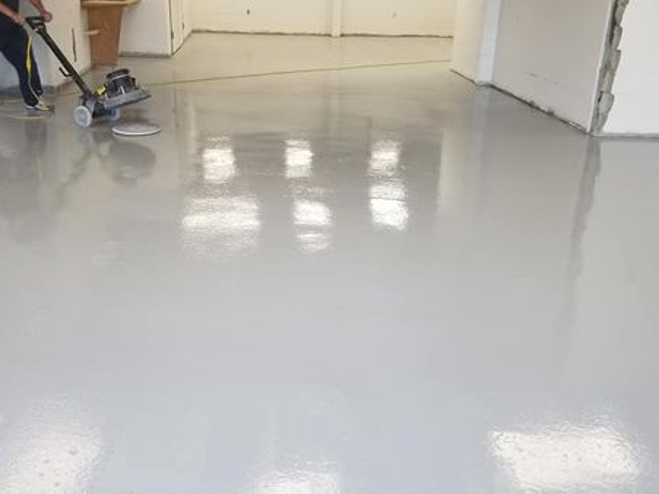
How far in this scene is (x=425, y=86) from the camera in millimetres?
7726

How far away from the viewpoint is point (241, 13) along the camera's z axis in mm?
12541

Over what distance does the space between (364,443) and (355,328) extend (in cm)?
65

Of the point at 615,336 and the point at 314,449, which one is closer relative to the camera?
the point at 314,449

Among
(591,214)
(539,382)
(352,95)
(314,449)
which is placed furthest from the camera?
(352,95)

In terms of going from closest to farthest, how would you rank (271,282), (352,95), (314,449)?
(314,449)
(271,282)
(352,95)

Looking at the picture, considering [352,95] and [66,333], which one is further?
[352,95]

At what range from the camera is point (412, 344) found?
2.43 m

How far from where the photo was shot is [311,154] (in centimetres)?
483

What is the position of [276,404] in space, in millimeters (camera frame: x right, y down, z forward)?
(-156, 467, 2074)

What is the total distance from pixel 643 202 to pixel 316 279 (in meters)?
2.17

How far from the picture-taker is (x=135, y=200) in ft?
12.3

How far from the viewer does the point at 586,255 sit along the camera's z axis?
3.24 m

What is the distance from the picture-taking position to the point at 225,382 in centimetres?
217

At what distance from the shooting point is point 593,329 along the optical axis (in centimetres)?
258

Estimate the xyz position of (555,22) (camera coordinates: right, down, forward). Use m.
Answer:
(2.01, -1.99, 6.20)

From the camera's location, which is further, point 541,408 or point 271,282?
point 271,282

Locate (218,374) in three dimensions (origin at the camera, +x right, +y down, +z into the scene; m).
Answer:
(-0.35, 0.40, 2.21)

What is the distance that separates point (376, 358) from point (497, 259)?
41.9 inches

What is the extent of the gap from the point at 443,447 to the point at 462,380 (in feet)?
1.15

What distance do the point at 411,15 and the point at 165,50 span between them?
532 cm

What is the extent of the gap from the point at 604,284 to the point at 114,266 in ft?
6.79

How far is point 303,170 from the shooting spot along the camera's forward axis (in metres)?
4.44
